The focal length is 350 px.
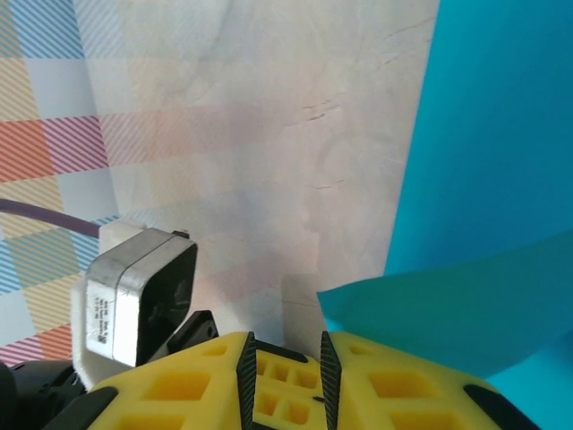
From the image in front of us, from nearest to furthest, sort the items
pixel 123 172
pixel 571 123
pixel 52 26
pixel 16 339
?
pixel 571 123
pixel 123 172
pixel 52 26
pixel 16 339

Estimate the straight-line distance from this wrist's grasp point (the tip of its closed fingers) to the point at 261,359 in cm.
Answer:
8.2

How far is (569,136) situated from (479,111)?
0.020 meters

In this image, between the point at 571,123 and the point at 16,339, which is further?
the point at 16,339

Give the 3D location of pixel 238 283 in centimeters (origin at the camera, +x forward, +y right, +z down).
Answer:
(23.5, -2.9, 4.5)

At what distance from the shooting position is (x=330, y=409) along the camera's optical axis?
80 millimetres

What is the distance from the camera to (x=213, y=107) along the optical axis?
0.670 feet

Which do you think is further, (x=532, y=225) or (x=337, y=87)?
(x=337, y=87)

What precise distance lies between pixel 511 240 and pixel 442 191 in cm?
2.1

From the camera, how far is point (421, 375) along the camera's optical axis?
6.6 centimetres

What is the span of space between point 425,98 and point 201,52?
148 millimetres

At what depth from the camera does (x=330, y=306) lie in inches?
3.68

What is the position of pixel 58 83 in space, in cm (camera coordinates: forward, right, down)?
(52.7, -33.9, -20.1)

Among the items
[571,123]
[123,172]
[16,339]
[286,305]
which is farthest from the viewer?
[16,339]

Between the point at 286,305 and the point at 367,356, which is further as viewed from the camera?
the point at 286,305

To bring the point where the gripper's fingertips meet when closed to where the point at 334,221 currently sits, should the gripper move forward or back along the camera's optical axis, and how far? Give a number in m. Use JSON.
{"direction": "forward", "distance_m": 0.048}

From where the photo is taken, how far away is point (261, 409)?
0.144 m

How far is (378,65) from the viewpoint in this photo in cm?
10.6

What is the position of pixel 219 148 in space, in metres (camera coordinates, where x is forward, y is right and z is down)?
(0.210, -0.037, -0.041)

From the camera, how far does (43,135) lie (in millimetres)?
533

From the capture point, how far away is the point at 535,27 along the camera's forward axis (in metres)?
0.072

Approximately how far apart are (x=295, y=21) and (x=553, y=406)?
142 millimetres

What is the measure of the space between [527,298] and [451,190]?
3.2cm

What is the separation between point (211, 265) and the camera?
0.887 ft

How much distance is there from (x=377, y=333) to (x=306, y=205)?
7.6 cm

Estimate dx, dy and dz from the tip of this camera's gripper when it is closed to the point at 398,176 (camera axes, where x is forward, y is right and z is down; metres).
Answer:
(0.017, 0.035, -0.047)

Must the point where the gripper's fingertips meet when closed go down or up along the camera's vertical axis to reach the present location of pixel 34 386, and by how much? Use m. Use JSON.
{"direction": "down", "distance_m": 0.054}
